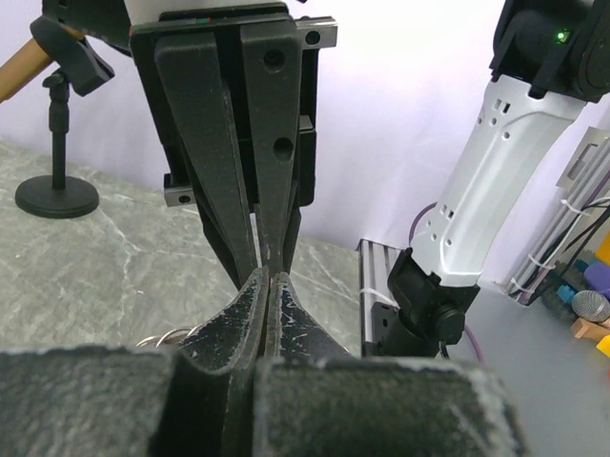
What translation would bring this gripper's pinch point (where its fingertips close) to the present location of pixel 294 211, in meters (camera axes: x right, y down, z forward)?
(0.006, -0.027, 0.063)

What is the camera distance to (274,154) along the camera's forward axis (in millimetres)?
160

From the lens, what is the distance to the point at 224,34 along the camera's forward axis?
145 millimetres

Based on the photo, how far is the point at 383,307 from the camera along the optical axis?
1.950ft

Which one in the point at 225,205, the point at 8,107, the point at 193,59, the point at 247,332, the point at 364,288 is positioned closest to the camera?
the point at 247,332

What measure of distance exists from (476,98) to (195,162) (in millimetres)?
602

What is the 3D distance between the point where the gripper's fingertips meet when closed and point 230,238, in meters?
0.026

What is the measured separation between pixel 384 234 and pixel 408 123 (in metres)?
0.208

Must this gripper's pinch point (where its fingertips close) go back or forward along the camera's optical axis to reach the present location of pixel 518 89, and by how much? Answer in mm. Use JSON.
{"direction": "forward", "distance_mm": 195}

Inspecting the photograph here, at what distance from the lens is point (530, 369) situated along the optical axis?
58.2cm

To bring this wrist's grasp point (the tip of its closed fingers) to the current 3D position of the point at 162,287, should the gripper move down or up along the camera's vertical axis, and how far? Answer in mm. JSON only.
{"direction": "down", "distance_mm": 55}

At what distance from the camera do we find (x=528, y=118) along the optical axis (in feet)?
1.132

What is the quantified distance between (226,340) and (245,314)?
0.052ft

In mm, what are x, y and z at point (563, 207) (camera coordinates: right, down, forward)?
(422, -35, 683)

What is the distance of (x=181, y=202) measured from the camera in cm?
21.0

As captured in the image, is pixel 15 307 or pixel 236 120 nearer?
pixel 236 120

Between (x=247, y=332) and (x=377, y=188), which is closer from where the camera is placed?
(x=247, y=332)

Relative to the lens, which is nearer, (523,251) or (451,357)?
(451,357)

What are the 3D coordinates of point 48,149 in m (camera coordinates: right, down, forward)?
(-0.465, -0.142, 0.722)

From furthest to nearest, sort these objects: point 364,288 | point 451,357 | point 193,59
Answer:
point 364,288 → point 451,357 → point 193,59

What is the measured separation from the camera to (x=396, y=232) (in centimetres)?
76.7

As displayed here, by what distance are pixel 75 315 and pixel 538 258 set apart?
71.5 cm

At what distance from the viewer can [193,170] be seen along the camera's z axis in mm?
165

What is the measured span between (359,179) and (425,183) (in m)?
0.112

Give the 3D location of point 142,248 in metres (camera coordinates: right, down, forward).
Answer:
(-0.227, 0.027, 0.564)

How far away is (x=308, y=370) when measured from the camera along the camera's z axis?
33mm

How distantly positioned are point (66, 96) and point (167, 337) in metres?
0.344
